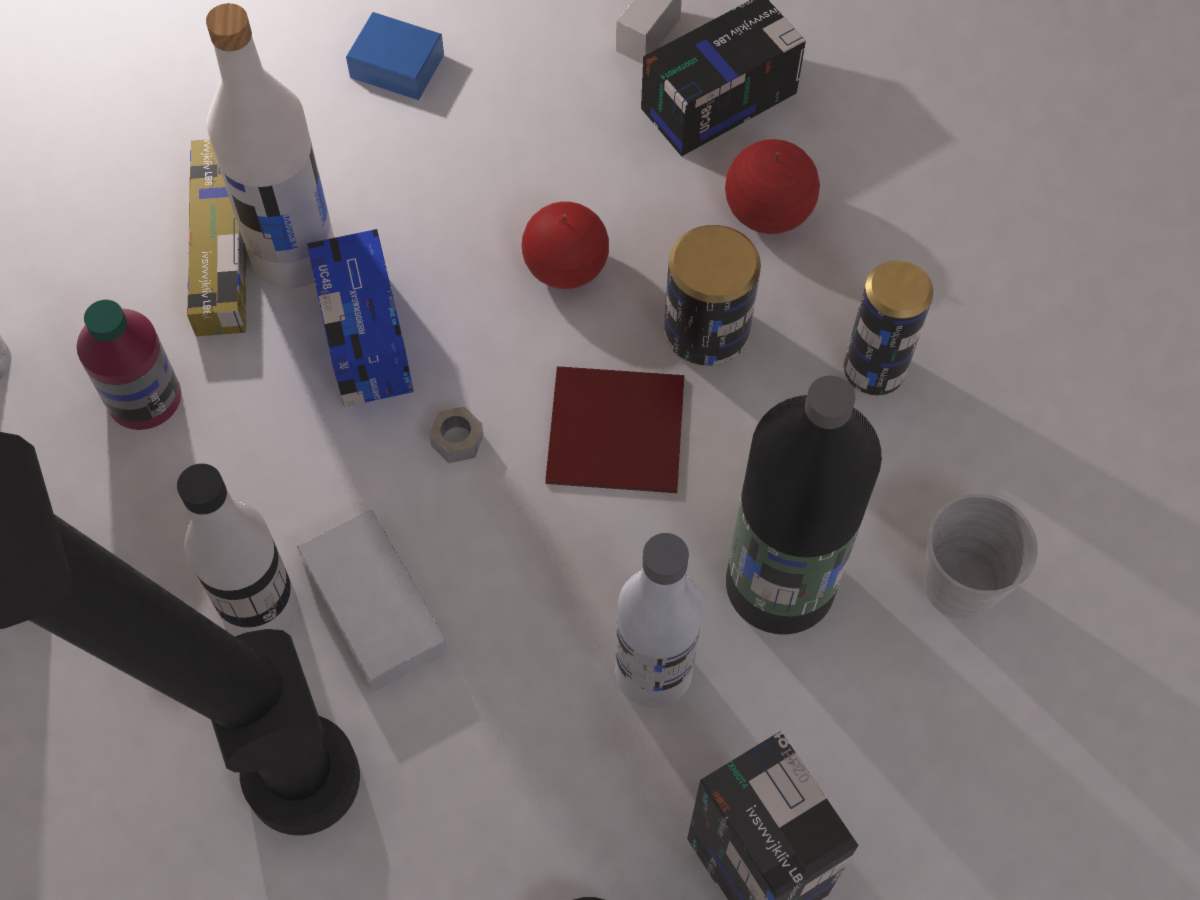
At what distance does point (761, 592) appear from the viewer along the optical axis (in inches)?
49.12

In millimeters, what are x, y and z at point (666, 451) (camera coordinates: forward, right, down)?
(1374, 55, 1)

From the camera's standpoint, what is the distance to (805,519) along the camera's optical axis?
111.4 centimetres

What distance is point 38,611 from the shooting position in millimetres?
785

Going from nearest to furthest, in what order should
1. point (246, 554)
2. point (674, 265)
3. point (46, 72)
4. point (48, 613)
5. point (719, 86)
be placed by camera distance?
point (48, 613) → point (246, 554) → point (674, 265) → point (719, 86) → point (46, 72)

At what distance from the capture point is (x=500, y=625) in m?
1.311

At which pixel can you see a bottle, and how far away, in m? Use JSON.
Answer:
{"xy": [235, 556], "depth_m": 1.167}

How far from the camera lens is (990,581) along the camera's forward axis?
1325mm

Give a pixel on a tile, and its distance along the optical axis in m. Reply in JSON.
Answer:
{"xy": [615, 430], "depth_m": 1.383}

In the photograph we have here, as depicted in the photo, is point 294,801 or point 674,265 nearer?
point 294,801

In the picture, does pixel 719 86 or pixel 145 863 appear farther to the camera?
pixel 719 86

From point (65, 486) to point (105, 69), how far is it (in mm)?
431

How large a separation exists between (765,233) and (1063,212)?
0.272 m

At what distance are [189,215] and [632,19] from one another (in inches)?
17.32

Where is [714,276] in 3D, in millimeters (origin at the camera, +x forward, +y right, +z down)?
(1327, 91, -138)

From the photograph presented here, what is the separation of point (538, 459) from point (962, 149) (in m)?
0.496

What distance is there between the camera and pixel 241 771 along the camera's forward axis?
1079 mm

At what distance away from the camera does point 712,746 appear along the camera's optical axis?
1.268m

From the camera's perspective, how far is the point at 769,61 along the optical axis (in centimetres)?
147.2
